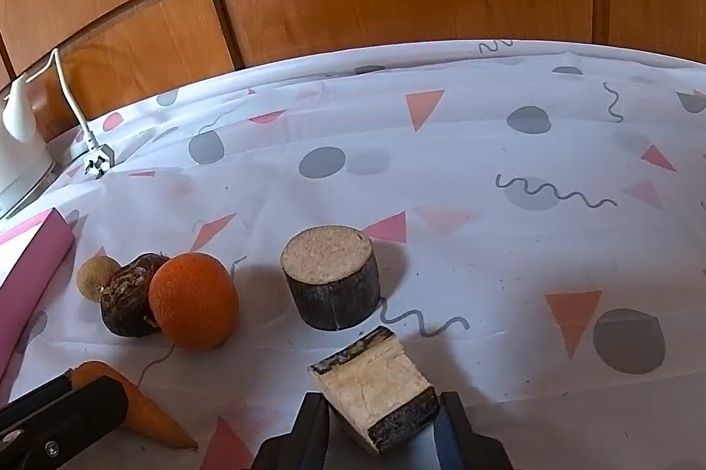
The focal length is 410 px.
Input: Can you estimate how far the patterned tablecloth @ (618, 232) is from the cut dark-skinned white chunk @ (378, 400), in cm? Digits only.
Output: 14.4
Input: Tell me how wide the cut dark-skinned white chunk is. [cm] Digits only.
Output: 2.5
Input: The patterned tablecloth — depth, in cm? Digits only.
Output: 16.9
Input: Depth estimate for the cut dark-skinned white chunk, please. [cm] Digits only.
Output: 10.5
